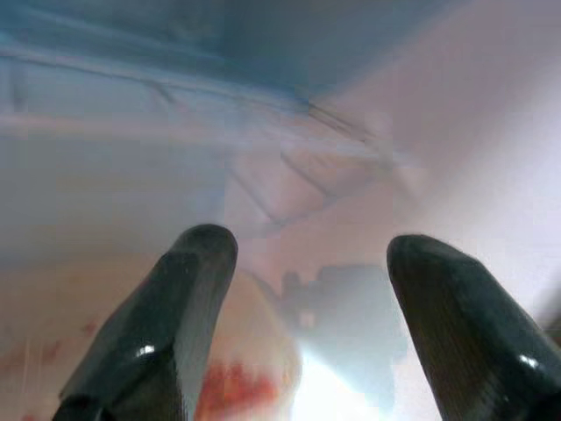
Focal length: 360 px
Tell me the distance from the viewpoint to the surface at (528, 245).
A. 4 inches
B. 7 inches
C. 11 inches
-> B
Tell me the distance from the viewpoint to the surface at (246, 213).
A. 22 inches
B. 66 inches
C. 38 inches
D. 12 inches
-> D
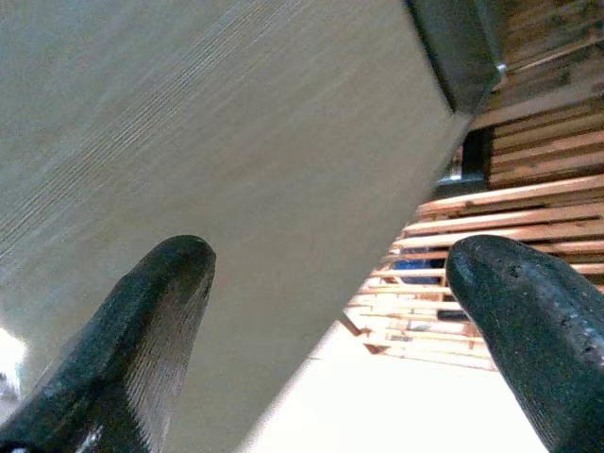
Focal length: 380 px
Tell me the distance from the viewpoint to the surface at (521, 396). (Unit: inches) Roughly is fine.
-> 3 inches
Tell me the distance from the viewpoint to the surface at (160, 327).
A. 6 inches
B. 12 inches
C. 3 inches
D. 26 inches
-> C
